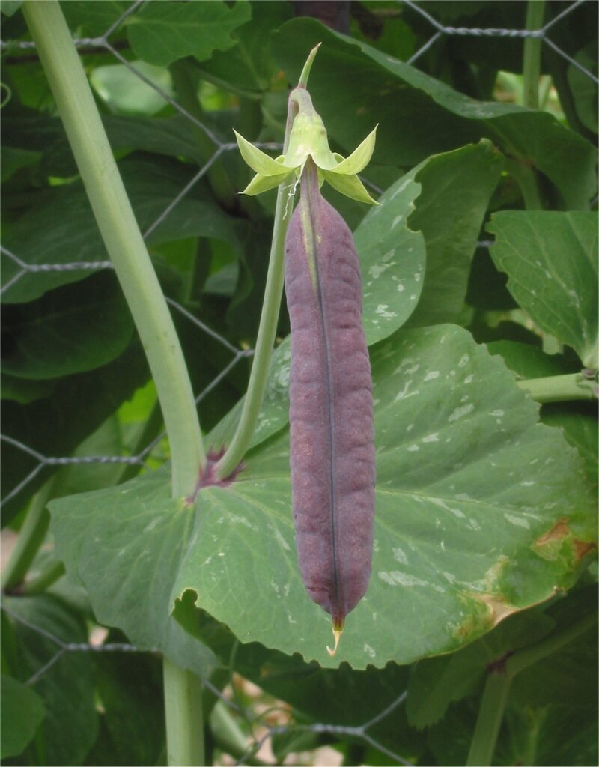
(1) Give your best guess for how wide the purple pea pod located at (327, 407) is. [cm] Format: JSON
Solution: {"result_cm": 1.3}
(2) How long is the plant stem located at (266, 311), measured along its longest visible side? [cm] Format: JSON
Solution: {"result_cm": 8.2}
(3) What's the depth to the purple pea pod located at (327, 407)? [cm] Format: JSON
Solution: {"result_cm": 21.9}
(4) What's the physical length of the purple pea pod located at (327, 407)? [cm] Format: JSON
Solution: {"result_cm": 7.6}
